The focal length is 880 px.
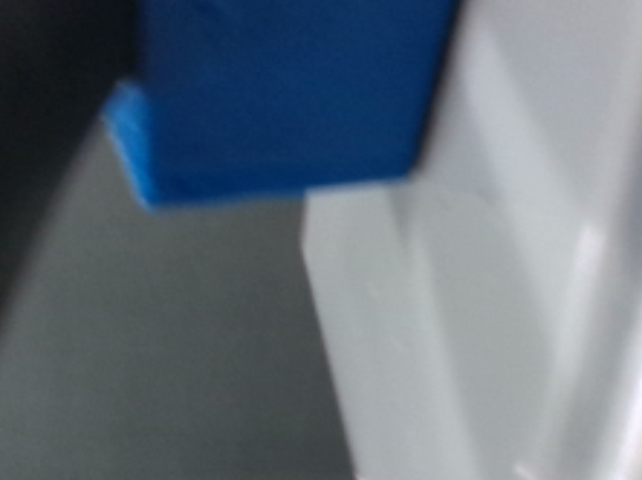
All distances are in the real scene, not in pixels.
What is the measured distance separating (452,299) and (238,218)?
418 millimetres

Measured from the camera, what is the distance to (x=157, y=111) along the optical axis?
0.104 m

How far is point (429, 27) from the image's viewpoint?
4.29 inches

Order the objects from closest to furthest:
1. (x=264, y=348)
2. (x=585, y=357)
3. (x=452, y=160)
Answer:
1. (x=585, y=357)
2. (x=452, y=160)
3. (x=264, y=348)

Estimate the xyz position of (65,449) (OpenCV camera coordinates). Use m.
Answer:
(-0.179, 0.148, 0.631)

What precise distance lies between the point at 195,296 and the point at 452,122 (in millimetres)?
458

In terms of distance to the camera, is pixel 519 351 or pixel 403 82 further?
pixel 403 82

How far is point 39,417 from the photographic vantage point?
2.006ft

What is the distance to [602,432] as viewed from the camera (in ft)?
0.239

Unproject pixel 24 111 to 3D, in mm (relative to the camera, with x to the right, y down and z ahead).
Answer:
(-24, -10, 73)

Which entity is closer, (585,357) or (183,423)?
(585,357)

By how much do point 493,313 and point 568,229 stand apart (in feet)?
0.066

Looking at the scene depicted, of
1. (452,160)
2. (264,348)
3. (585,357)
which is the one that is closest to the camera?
(585,357)

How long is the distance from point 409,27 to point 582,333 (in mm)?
48

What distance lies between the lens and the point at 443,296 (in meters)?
0.115

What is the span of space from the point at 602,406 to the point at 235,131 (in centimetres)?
5.7

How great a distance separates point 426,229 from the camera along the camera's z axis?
0.124 metres

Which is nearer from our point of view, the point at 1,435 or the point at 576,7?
the point at 576,7

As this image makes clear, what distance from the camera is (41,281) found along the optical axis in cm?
54.1

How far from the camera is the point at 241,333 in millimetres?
581

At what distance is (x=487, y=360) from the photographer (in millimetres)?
98

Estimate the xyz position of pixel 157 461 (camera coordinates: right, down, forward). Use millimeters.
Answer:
(-119, 161, 648)
